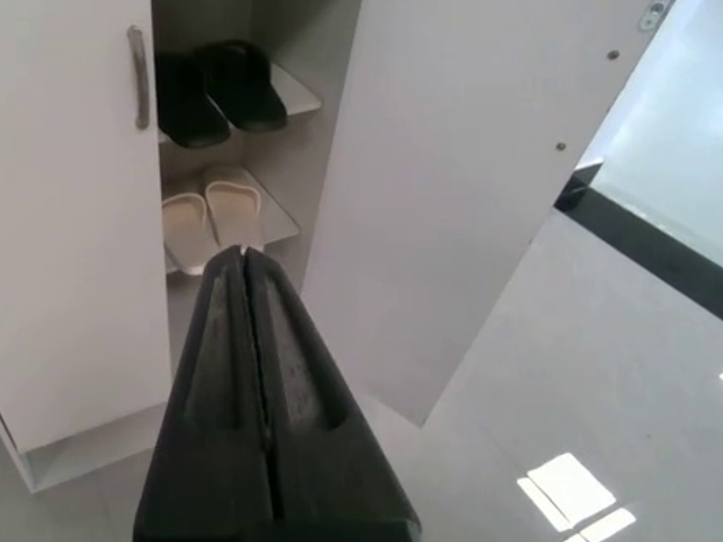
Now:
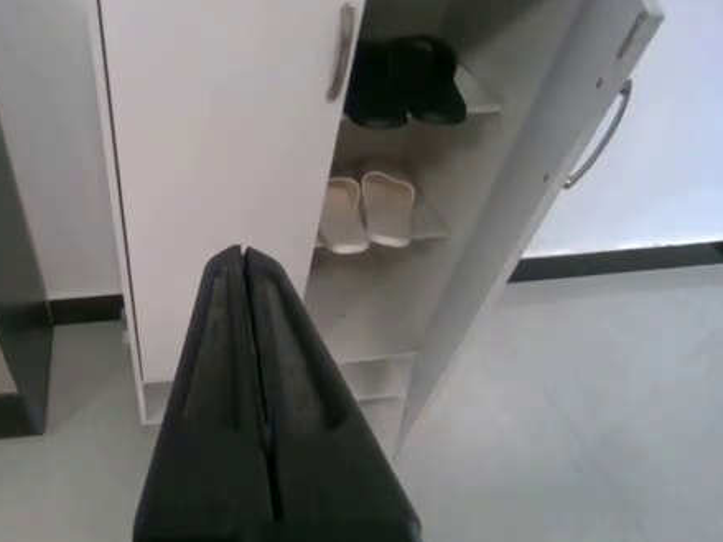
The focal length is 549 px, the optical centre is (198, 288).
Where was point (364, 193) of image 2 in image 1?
[211, 205]
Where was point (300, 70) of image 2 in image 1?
[96, 103]
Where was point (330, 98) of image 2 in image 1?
[140, 127]
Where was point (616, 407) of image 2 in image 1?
[482, 358]
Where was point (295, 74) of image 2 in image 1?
[92, 109]
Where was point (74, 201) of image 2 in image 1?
out of view
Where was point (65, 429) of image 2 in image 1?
out of view
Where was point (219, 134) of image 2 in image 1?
[24, 185]
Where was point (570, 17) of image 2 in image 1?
[361, 11]
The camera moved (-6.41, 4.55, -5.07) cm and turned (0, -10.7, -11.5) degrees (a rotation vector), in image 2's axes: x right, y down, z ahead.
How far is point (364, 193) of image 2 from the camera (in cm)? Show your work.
In image 1: (211, 205)
Lens distortion: small
With the camera's turn undone = (211, 205) rotated by (0, 10.7, 11.5) degrees = (331, 218)
Parallax in x = 331 - 364 = -33 px
Pixels from centre = 331 - 198 = 133 px
Depth = (focal length * move right - pixels from centre * move ahead) / parallax = (549 * (-6.41) - 133 * (-5.07)) / (-33) = (-3519.09 - (-674.31)) / (-33) = -2844.78 / (-33) = 86.2 cm
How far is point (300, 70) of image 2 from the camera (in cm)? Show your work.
In image 1: (96, 103)
Lens distortion: small
With the camera's turn undone = (96, 103) rotated by (0, 10.7, 11.5) degrees = (237, 99)
Parallax in x = 237 - 300 = -63 px
Pixels from centre = 237 - 198 = 39 px
Depth = (focal length * move right - pixels from centre * move ahead) / parallax = (549 * (-6.41) - 39 * (-5.07)) / (-63) = (-3519.09 - (-197.73)) / (-63) = -3321.36 / (-63) = 52.7 cm
